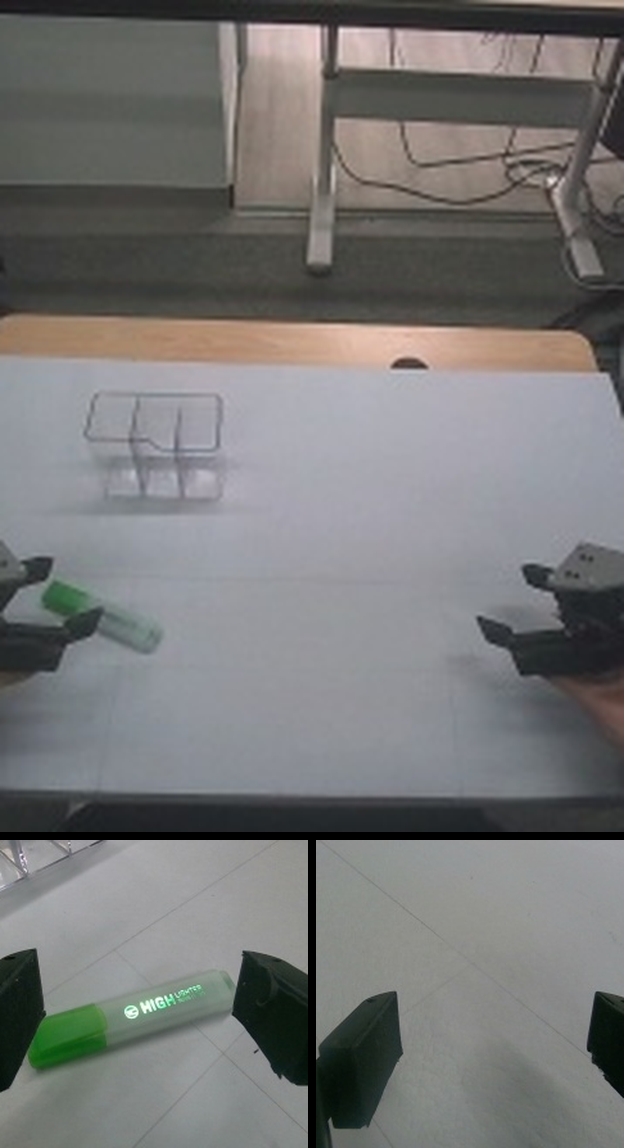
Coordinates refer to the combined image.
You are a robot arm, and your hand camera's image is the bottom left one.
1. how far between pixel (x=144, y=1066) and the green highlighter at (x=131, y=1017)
~3 cm
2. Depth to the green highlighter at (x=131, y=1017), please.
About 15 cm from the camera.
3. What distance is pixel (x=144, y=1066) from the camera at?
Somewhere near 15 cm.
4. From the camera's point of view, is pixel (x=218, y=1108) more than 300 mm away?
nope
